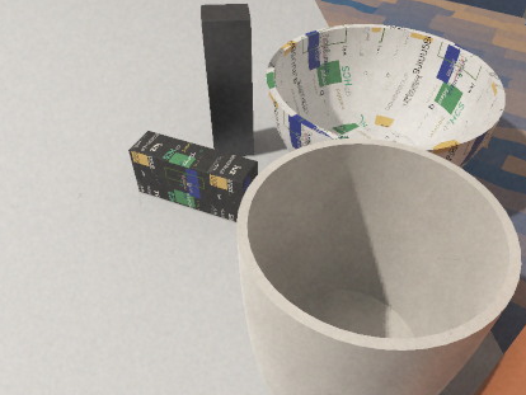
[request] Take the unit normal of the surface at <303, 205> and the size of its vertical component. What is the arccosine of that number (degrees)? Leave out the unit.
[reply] 88
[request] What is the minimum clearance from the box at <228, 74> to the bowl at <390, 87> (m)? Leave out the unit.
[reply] 0.009
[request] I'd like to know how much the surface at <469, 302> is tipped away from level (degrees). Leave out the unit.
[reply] 87
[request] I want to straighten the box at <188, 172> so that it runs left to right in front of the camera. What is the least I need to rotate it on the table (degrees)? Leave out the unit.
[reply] 23
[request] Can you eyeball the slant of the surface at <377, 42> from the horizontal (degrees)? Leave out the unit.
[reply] 82
